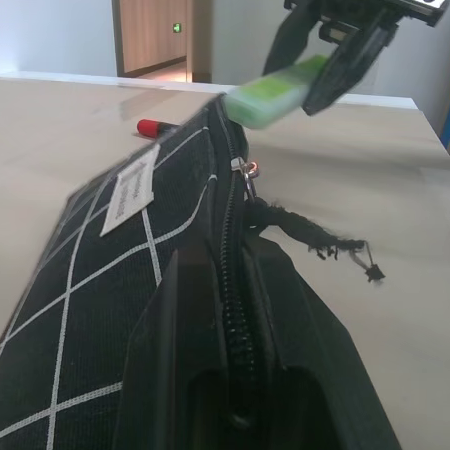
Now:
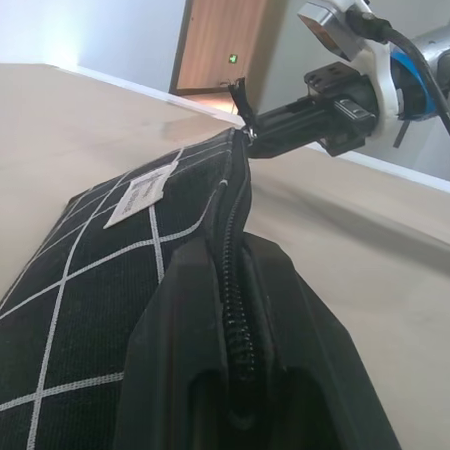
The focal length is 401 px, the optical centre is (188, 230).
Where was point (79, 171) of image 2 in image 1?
[44, 170]
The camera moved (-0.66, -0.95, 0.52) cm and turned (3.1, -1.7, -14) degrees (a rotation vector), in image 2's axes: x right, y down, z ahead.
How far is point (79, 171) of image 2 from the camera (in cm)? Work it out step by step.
Match in image 1: (44, 170)
Lens distortion: small
Corrected for the turn = (44, 170) rotated by (-3.1, 1.7, 14) degrees = (74, 161)
Shift in y = 161 - 171 = -10 px
Pixels from centre = 161 - 230 = -69 px
Depth = (focal length · move down - pixels from centre · move ahead) / shift = (401 · (-0.95) - (-69) · 0.52) / (-10) = (-380.95 - (-35.88)) / (-10) = -345.07 / (-10) = 34.5 cm
